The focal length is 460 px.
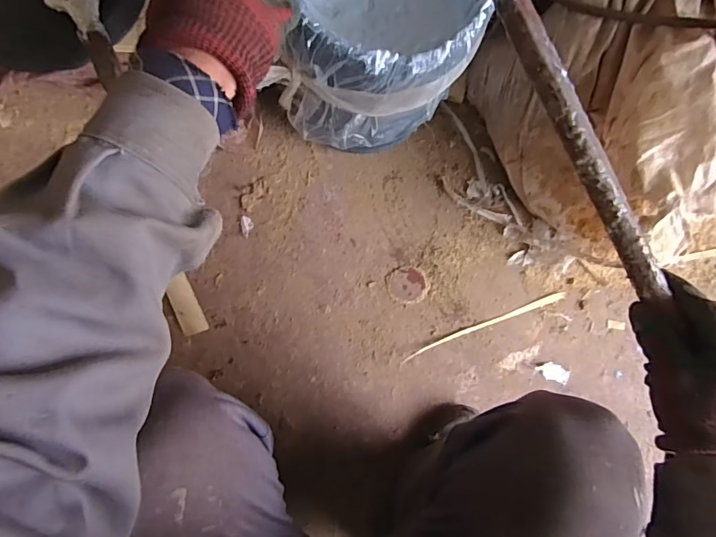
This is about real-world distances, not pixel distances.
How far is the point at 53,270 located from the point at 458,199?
0.618 metres

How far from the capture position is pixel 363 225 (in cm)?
74.3

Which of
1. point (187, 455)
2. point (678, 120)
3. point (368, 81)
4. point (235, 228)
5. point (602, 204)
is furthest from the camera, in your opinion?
point (235, 228)

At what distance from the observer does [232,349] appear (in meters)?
0.734

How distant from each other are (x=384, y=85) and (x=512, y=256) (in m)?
0.429

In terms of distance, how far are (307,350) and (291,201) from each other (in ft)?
0.794

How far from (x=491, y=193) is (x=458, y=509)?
0.497 m

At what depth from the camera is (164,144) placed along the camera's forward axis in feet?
0.893

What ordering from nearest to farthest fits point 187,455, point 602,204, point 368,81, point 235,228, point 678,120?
point 187,455, point 602,204, point 368,81, point 678,120, point 235,228

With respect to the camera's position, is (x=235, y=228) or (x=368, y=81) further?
(x=235, y=228)

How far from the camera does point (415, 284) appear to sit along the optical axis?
74.9cm

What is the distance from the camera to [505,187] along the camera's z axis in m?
0.748

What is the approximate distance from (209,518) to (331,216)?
19.09 inches

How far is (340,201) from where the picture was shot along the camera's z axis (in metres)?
0.739

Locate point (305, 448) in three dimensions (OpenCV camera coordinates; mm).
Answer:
(-85, 293, 742)

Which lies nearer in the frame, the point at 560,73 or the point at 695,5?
the point at 560,73

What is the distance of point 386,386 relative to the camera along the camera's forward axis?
0.755 meters

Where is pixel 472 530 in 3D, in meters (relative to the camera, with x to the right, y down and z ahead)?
(0.099, 0.227, 0.395)

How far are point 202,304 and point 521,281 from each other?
52.4cm

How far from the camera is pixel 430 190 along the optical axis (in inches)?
29.51

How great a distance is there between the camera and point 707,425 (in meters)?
0.370

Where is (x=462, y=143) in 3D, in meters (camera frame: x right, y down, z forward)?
(0.170, -0.204, 0.747)

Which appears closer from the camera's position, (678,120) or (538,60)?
(538,60)
